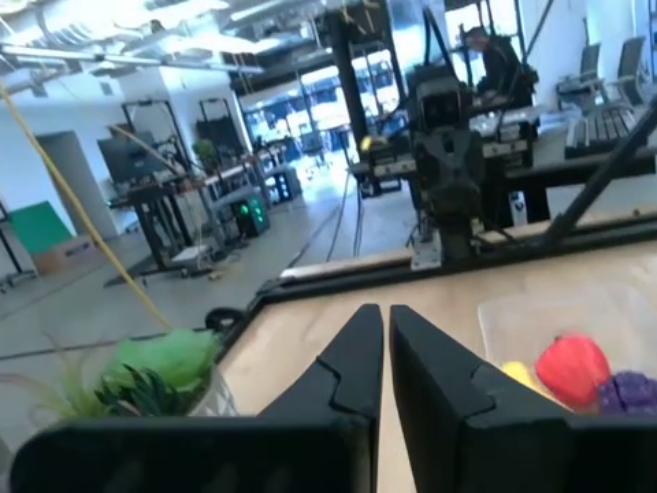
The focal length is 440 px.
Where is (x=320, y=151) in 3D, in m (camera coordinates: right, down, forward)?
(-0.082, -1.087, 5.093)

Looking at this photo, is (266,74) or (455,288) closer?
(455,288)

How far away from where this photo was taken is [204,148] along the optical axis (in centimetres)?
472.9

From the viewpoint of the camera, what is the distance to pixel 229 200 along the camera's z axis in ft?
15.35

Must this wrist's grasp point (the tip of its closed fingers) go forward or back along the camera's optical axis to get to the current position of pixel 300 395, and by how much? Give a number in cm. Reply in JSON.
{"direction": "back", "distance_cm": 4.5}

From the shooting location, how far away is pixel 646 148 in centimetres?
86.6

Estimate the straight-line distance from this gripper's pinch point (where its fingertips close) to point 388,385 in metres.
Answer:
0.42

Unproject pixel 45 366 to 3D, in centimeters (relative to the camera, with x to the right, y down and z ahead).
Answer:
(-187.5, 79.6, 298.7)

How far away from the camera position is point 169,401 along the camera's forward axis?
0.32 metres

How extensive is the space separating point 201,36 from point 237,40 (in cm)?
39.1

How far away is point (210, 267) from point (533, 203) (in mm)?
3328

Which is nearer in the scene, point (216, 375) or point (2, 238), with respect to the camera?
point (216, 375)

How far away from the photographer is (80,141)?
206.31 inches

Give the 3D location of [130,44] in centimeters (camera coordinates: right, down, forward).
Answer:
(-218.0, -222.9, 497.1)

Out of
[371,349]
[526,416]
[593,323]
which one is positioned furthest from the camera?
[593,323]

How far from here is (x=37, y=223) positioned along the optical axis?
5.54 m

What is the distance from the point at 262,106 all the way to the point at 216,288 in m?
2.52

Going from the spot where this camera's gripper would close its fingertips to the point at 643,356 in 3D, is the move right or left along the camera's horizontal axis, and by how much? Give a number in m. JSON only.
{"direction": "right", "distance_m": 0.295}

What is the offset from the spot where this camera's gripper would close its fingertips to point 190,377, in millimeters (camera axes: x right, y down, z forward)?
(-119, 79, 231)

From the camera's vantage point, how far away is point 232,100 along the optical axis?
5248 mm

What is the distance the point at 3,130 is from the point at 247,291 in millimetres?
4345

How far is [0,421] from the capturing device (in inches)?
96.94

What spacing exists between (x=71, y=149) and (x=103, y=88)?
800 millimetres

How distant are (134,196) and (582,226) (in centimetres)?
407.1

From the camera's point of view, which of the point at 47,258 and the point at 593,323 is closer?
the point at 593,323

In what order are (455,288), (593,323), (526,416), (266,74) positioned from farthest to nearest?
(266,74)
(455,288)
(593,323)
(526,416)

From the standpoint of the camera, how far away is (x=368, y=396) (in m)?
0.06
